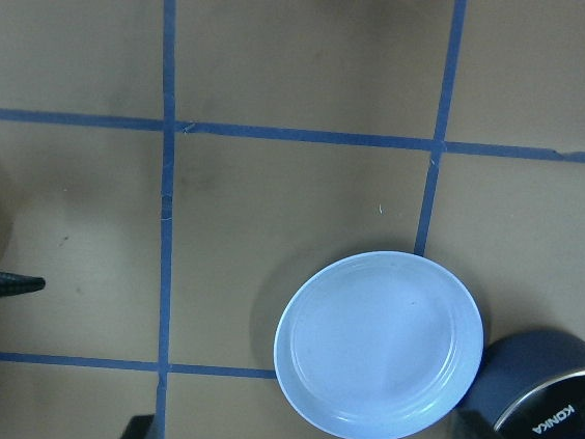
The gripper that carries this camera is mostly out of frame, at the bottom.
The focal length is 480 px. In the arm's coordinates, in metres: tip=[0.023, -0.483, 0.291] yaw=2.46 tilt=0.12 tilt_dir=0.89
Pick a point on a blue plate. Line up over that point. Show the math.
Blue plate: at (379, 345)
Spot straight below the gripper: (279, 236)
Error right in the picture ≈ 0.096 m
Error up in the picture ≈ -0.113 m
Picture right, in the arm's axes = (cos(yaw), sin(yaw)) = (cos(2.46), sin(2.46)) = (-0.777, 0.630)
Picture up, in the arm's axes = (-sin(yaw), cos(yaw)) = (-0.630, -0.777)
Move = error right × picture right + error up × picture up = 0.096 × (-0.777, 0.630) + (-0.113) × (-0.630, -0.777) = (-0.003, 0.148) m
New position = tip + move = (0.023, -0.483) + (-0.003, 0.148) = (0.020, -0.335) m
Length of the move = √((-0.003)² + 0.148²) = 0.148 m
Lined up to begin with (within 0.02 m)? 0.148 ≥ 0.02, so no
